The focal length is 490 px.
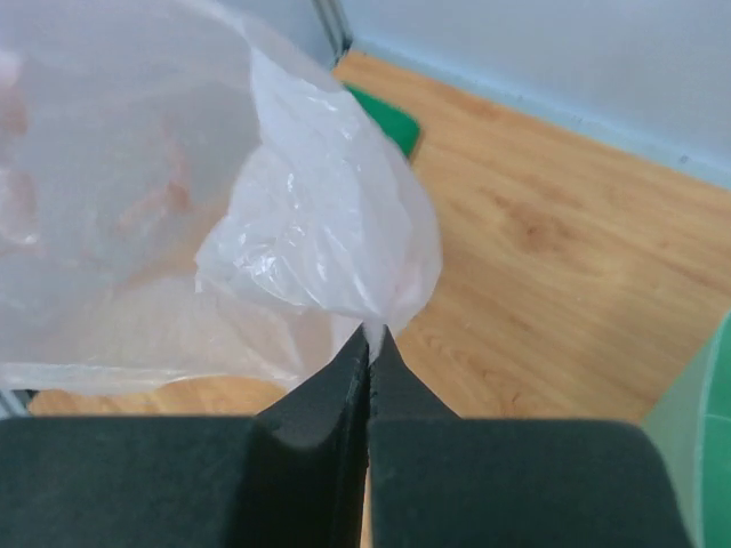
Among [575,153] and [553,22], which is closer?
[553,22]

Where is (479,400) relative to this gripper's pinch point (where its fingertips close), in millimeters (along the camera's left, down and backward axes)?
(-117, 113, -360)

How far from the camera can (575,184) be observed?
22.97 inches

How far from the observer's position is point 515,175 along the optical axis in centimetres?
61.2

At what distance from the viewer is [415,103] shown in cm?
71.1

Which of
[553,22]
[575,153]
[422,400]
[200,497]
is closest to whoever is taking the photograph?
[200,497]

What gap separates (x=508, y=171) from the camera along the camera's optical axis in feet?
2.025

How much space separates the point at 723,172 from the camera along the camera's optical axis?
53.8 cm

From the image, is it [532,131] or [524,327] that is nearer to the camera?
[524,327]

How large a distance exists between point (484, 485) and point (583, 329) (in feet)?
1.738

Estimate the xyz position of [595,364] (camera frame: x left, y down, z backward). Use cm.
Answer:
(-23.7, 9.3, -49.0)

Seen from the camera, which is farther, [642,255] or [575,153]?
[575,153]

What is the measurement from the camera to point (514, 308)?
1.769 ft

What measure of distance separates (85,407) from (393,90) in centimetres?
60.6

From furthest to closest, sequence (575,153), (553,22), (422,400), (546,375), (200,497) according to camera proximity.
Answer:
(575,153) > (553,22) > (546,375) > (422,400) > (200,497)

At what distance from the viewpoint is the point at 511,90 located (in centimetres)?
66.6

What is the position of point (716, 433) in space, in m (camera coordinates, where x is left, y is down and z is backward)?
(-0.326, 0.148, -0.434)

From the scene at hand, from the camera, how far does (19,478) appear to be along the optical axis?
0.032 metres

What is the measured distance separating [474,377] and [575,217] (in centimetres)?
22.5

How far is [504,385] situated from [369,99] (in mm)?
418

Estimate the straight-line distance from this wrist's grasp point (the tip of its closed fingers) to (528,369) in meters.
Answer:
0.405

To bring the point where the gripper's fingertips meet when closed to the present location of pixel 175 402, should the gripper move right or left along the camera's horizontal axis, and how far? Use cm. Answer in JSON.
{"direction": "left", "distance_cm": 23.3}

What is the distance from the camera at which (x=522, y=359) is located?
20.24 inches

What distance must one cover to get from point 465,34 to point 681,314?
43.9 centimetres

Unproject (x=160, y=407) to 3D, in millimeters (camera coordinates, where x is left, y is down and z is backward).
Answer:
(250, 163, -614)

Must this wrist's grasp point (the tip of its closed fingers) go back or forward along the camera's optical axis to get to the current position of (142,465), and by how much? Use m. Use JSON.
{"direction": "back", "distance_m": 0.117}

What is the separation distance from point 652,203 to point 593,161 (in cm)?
8.8
